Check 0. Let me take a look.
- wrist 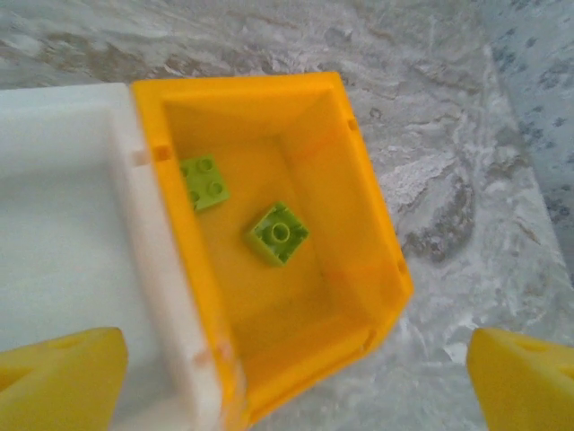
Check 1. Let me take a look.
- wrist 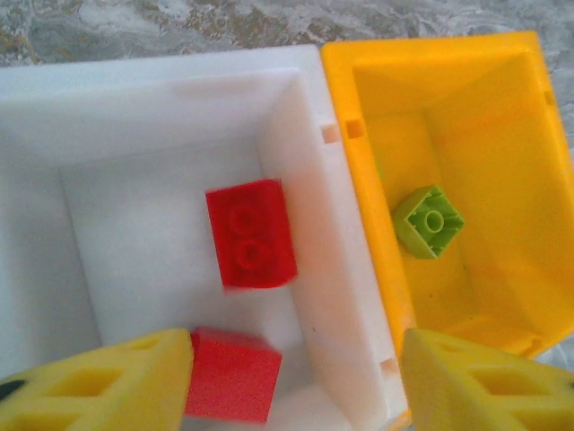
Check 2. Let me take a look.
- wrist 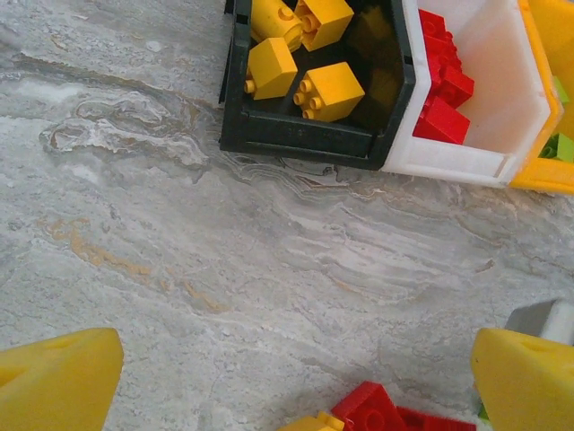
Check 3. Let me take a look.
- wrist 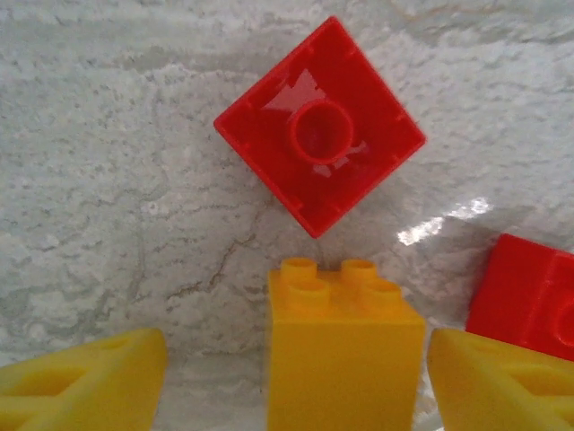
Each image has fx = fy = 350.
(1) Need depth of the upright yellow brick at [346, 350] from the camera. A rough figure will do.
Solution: 7 cm.
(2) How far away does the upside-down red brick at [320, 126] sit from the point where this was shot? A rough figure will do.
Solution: 8 cm.
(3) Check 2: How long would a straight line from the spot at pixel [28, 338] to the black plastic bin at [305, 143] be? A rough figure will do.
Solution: 20 cm.
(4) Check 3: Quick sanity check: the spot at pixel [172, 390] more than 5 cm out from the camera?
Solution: Yes.
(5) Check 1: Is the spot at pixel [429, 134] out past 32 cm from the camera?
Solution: No.
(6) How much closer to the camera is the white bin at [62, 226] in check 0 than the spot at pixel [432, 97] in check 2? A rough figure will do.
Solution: 10 cm.
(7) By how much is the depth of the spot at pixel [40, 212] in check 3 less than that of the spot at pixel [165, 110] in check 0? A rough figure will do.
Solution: 8 cm.
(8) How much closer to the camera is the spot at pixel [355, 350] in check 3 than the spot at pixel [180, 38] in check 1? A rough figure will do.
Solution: 12 cm.
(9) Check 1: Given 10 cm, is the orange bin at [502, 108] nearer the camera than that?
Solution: No.
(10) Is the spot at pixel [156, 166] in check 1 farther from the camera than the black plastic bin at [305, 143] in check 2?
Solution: No.
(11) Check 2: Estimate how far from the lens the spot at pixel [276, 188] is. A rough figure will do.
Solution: 26 cm.
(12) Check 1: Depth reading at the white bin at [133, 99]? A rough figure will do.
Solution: 12 cm.
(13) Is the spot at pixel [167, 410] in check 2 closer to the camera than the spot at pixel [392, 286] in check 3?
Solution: No.
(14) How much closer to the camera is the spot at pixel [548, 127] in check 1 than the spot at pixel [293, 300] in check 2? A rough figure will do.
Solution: 7 cm.
